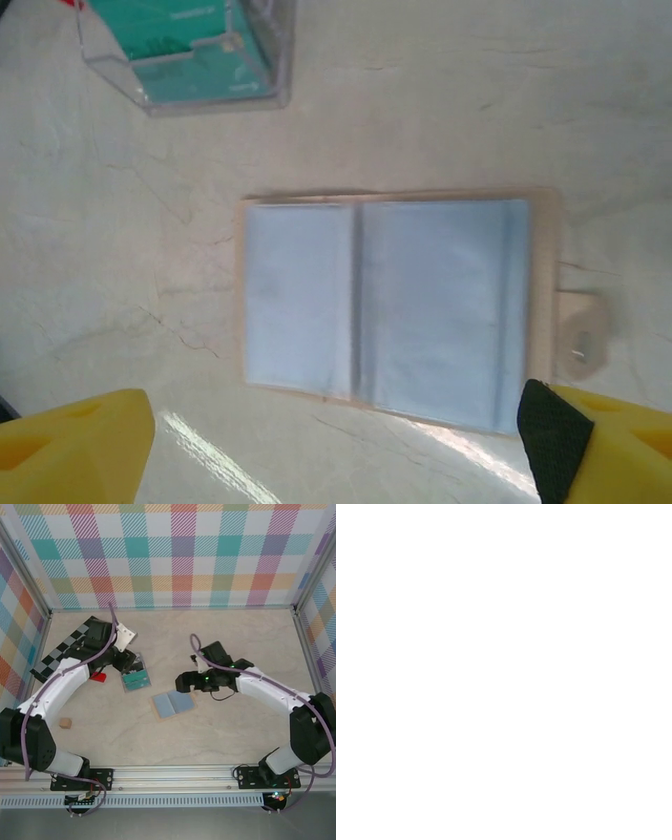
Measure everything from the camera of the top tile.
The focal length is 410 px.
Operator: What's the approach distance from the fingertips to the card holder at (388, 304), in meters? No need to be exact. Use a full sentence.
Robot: Only counting the approach direction, the card holder at (388, 304) is forward of the fingertip plane by 0.09 meters.
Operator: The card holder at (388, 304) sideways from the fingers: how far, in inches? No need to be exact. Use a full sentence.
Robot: The lateral offset of the card holder at (388, 304) from the gripper fingertips is 1 inch right.
